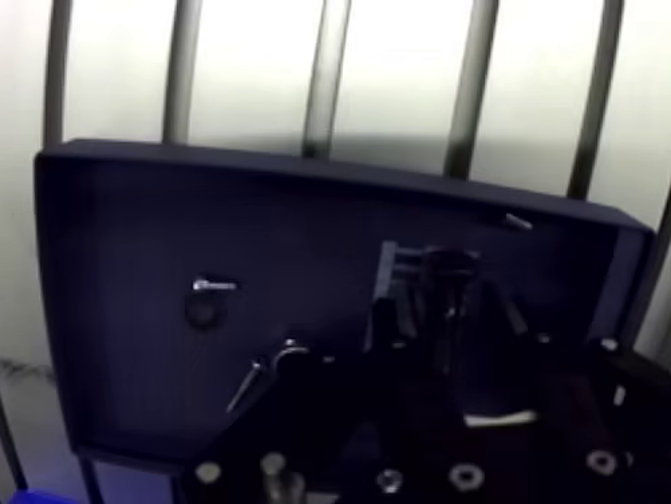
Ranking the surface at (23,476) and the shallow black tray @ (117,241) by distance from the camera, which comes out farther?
Of the surface at (23,476) and the shallow black tray @ (117,241), the one sitting further away is the surface at (23,476).
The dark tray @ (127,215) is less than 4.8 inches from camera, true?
no
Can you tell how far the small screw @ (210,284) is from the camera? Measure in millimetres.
The range from the camera to the small screw @ (210,284) is 180 millimetres.
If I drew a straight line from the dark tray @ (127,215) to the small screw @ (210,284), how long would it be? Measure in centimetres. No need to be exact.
The distance of the dark tray @ (127,215) from the small screw @ (210,284) is about 4 centimetres.
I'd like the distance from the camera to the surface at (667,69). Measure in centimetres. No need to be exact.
The surface at (667,69) is at a depth of 16 centimetres.
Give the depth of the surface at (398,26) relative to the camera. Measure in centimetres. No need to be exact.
The z-distance from the camera to the surface at (398,26) is 16 centimetres.
